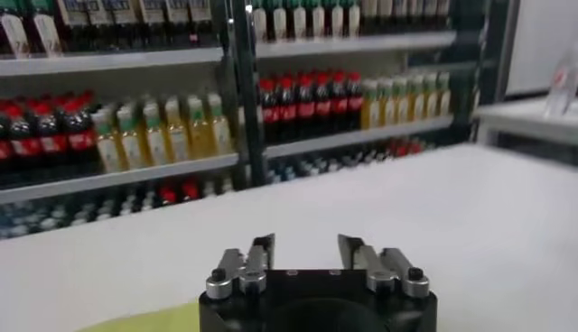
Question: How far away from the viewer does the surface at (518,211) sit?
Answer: 45.5 centimeters

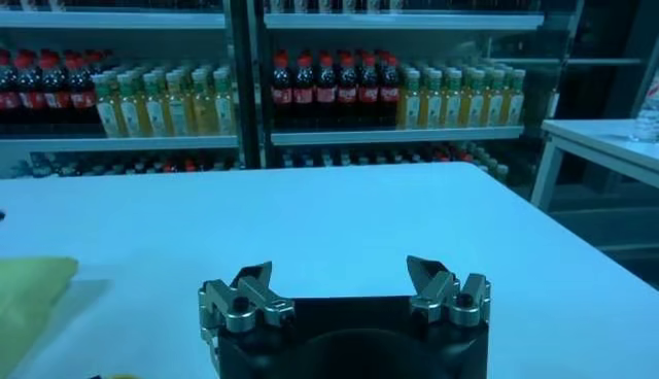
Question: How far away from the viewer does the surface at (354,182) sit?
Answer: 60.8 centimeters

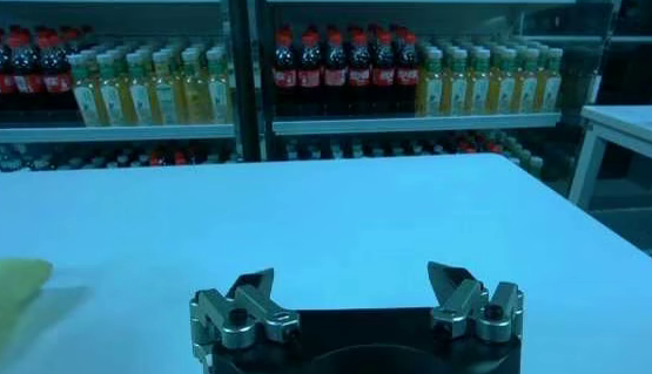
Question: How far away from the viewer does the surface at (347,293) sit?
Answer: 31.9 centimeters

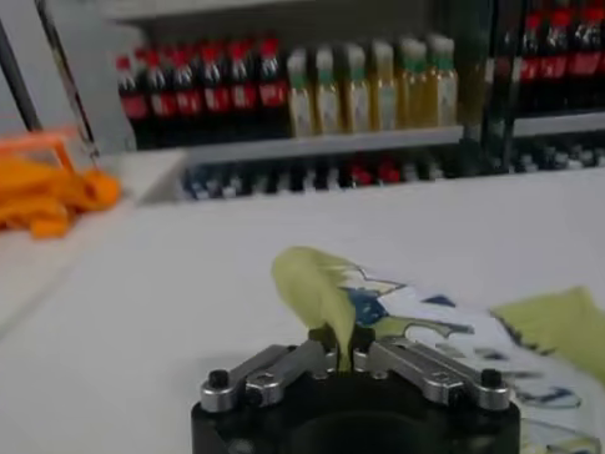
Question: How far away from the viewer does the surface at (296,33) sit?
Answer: 125.0 centimeters

